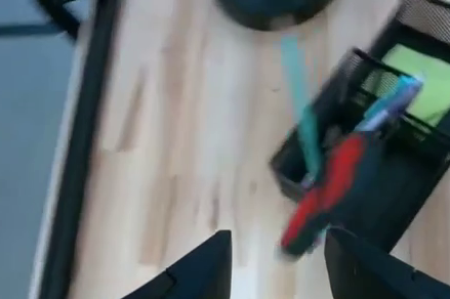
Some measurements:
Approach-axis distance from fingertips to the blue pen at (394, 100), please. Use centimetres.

12.0

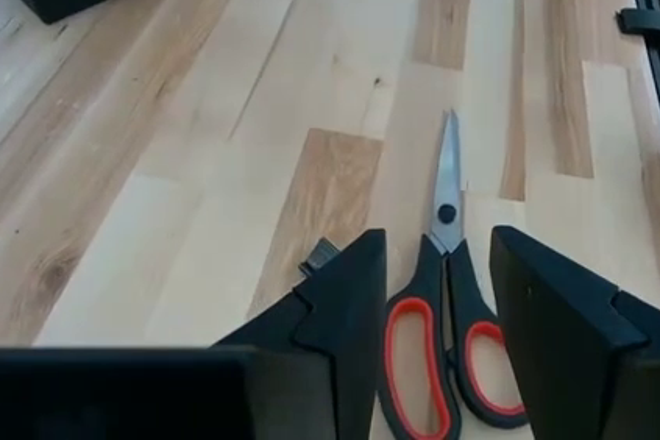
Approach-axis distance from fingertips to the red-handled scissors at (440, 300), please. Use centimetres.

11.8

